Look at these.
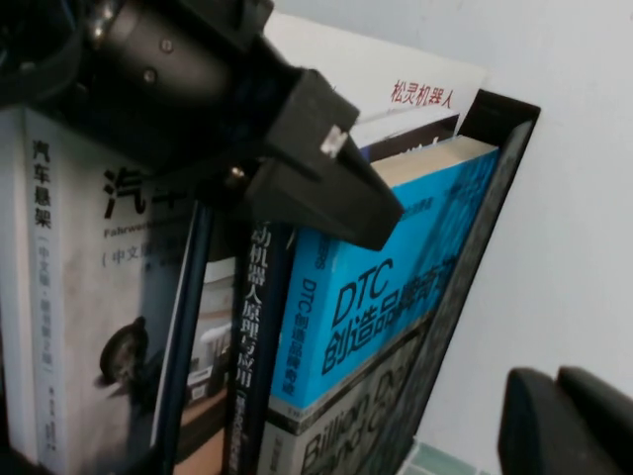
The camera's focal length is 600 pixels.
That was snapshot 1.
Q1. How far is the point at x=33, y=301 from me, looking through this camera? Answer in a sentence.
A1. That's 27.3 cm.

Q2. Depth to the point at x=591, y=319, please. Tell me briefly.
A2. Maybe 44.3 cm.

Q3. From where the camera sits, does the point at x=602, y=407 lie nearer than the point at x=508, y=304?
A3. yes

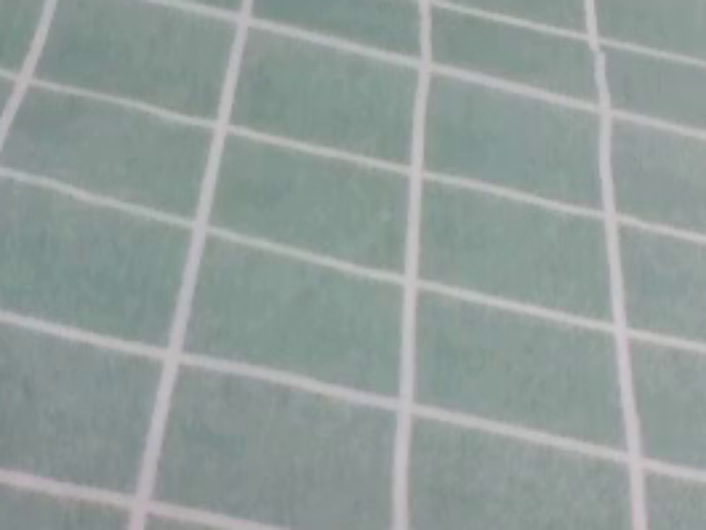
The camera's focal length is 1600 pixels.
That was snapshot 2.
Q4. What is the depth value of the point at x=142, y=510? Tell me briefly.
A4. About 28.1 cm.

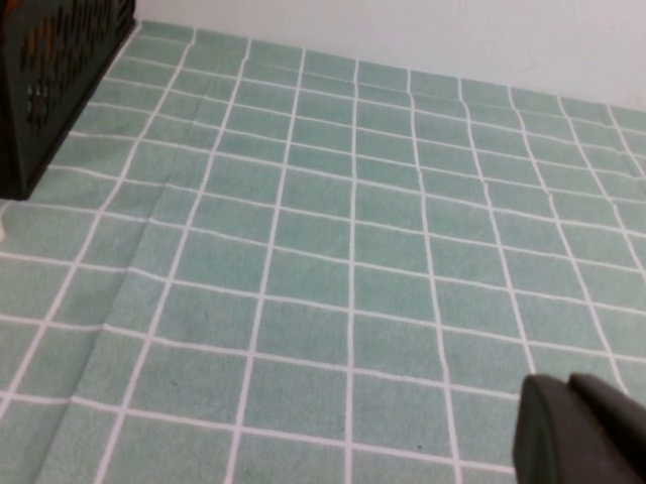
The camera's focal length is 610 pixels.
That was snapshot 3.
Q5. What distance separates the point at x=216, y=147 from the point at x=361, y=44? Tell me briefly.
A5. Approximately 20.3 cm.

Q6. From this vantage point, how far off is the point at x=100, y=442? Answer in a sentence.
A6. That's 23.6 cm.

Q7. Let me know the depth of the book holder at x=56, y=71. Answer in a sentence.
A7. The book holder at x=56, y=71 sits about 34.4 cm away.

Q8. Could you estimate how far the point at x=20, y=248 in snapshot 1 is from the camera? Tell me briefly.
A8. About 26.2 cm from the camera.

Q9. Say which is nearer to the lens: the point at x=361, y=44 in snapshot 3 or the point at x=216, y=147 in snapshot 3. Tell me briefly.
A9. The point at x=216, y=147 in snapshot 3.

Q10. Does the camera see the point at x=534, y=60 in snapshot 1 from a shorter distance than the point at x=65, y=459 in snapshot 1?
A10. no

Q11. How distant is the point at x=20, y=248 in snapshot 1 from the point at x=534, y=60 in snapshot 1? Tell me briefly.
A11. Approximately 33.9 cm.

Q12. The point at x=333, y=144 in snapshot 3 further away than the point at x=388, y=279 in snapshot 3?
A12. yes

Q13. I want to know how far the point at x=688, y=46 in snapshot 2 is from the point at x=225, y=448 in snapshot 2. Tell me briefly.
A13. Roughly 20.7 cm in a straight line.

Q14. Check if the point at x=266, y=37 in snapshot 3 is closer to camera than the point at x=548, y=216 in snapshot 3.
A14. no

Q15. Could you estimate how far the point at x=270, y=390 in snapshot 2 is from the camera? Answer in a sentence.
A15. The depth is 30.9 cm.

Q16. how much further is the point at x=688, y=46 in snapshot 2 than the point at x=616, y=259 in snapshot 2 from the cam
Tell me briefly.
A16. 7.5 cm.

